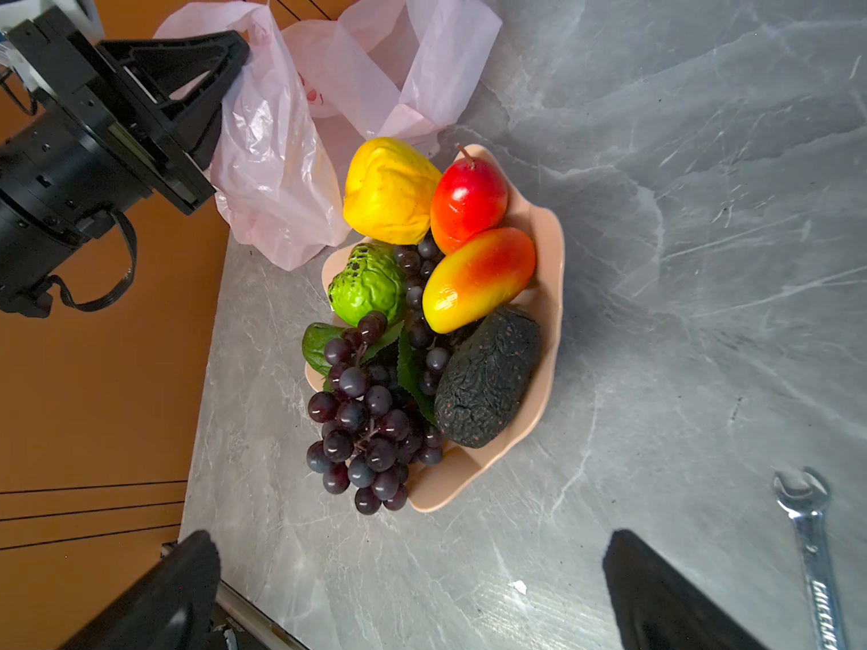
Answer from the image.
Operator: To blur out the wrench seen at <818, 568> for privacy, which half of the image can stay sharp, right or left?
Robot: Left
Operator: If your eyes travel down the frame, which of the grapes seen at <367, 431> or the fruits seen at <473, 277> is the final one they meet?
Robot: The grapes
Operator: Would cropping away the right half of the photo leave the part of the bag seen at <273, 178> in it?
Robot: Yes
